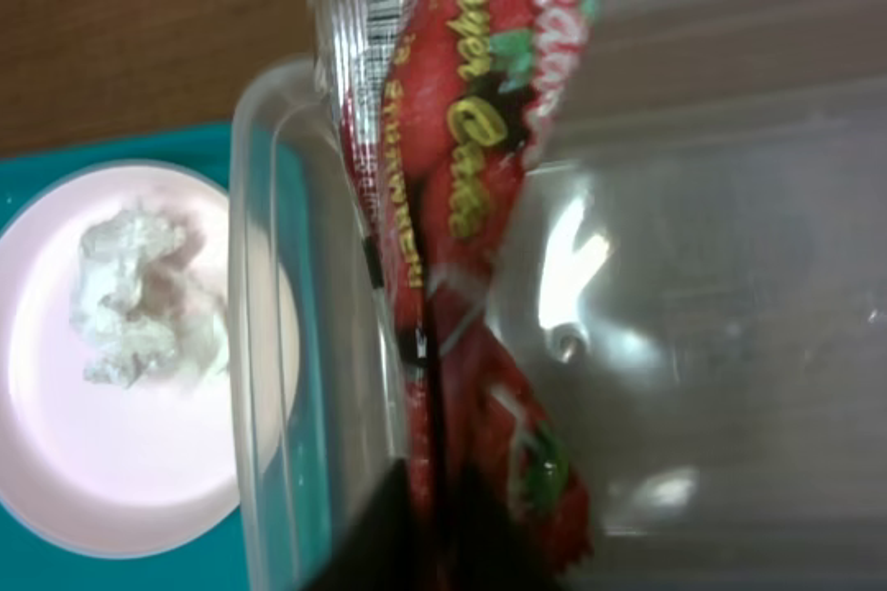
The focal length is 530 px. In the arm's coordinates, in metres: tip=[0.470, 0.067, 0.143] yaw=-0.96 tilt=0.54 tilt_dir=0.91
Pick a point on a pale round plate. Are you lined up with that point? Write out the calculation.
Pale round plate: at (105, 458)
Where the gripper would land: (431, 488)
Error right in the picture ≈ -0.193 m
Error up in the picture ≈ -0.036 m, after correcting for the viewing angle (in raw pixels, the point is above the landing spot)
Picture right, in the arm's axes = (cos(yaw), sin(yaw)) = (cos(-0.96), sin(-0.96)) = (0.574, -0.819)
Picture up, in the arm's axes = (-sin(yaw), cos(yaw)) = (0.819, 0.574)
Move = error right × picture right + error up × picture up = -0.193 × (0.574, -0.819) + (-0.036) × (0.819, 0.574) = (-0.140, 0.137) m
Goal = tip + move = (0.470, 0.067) + (-0.140, 0.137) = (0.330, 0.204) m
Length of the move = √((-0.140)² + 0.137²) = 0.196 m
Lined up (within 0.02 m)? 0.196 ≥ 0.02, so no
